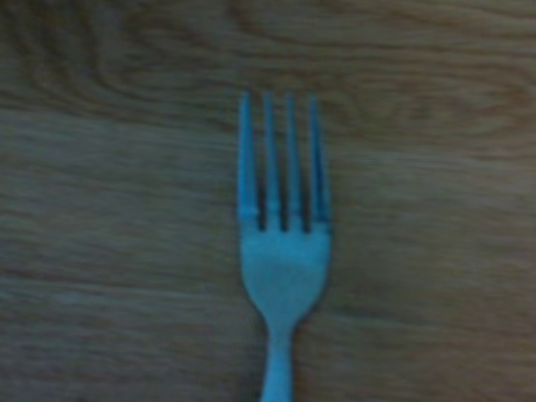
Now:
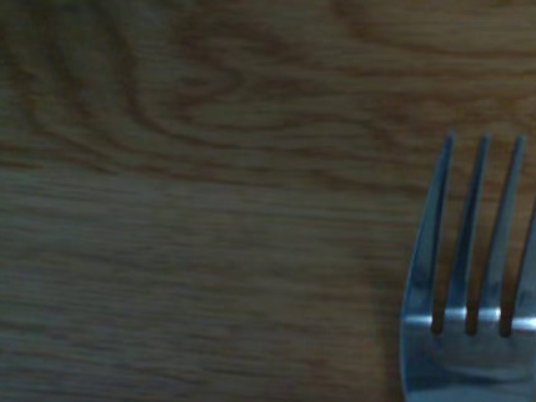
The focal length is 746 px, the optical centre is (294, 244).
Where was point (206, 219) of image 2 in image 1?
[138, 148]
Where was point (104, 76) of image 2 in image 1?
[77, 53]
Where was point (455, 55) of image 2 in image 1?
[309, 44]
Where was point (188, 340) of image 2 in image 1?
[121, 226]
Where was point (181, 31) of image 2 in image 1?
[129, 24]
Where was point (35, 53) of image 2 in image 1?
[33, 36]
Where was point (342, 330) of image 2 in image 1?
[222, 223]
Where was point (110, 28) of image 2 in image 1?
[83, 20]
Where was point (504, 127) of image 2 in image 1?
[337, 94]
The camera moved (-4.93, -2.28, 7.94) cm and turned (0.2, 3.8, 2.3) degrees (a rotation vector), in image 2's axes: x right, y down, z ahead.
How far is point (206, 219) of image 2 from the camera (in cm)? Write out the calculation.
Match in image 1: (138, 148)
Lens distortion: small
Corrected for the turn = (138, 148) rotated by (-0.2, -3.8, -2.3) degrees = (82, 157)
Shift in x = 82 − 206 = -124 px
Pixels from centre = 82 − 294 = -212 px
Depth = (focal length × move right − pixels from centre × move ahead) / shift = (746 × (-4.93) − (-212) × 7.94) / (-124) = (-3677.78 − (-1683.28)) / (-124) = -1994.5 / (-124) = 16.1 cm
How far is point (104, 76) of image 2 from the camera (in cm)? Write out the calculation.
Match in image 1: (77, 53)
Lens distortion: small
Corrected for the turn = (77, 53) rotated by (-0.2, -3.8, -2.3) degrees = (15, 62)
Shift in x = 15 − 104 = -89 px
Pixels from centre = 15 − 294 = -279 px
Depth = (focal length × move right − pixels from centre × move ahead) / shift = (746 × (-4.93) − (-279) × 7.94) / (-89) = (-3677.78 − (-2215.26)) / (-89) = -1462.52 / (-89) = 16.4 cm
